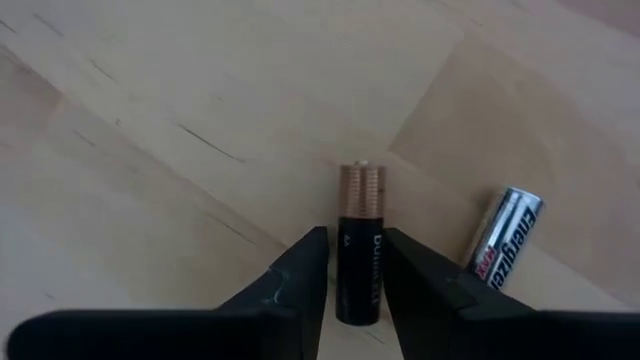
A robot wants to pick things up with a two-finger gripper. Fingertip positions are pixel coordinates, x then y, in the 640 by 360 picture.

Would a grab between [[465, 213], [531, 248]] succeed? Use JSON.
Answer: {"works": true}

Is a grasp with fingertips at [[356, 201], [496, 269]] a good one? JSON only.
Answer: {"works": false, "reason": "blocked"}

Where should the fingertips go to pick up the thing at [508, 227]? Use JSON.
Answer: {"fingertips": [[452, 204], [546, 254]]}

